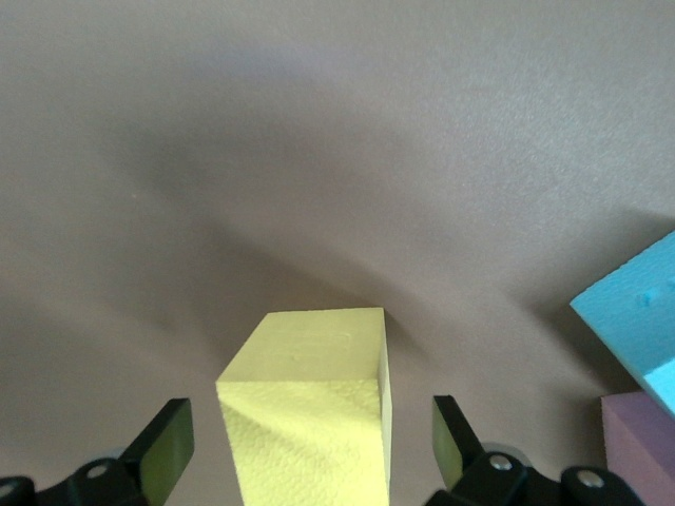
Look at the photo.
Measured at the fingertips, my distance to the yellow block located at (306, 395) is 3.4 cm.
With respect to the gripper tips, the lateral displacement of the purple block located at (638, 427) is 13.8 cm right.
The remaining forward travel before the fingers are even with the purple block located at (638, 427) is 0.6 cm.
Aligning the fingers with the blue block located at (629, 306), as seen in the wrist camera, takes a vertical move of 4.0 cm up.
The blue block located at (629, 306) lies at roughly 15.6 cm from the camera.
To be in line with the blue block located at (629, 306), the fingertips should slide 12.3 cm right.
